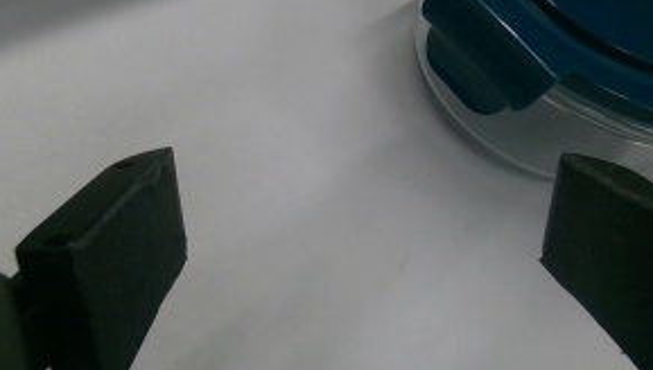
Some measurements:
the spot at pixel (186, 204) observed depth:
7 inches.
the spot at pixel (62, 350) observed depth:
3 inches.
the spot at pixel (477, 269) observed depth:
7 inches.
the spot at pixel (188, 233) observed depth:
6 inches.
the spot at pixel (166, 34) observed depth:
8 inches.
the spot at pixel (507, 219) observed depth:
8 inches.
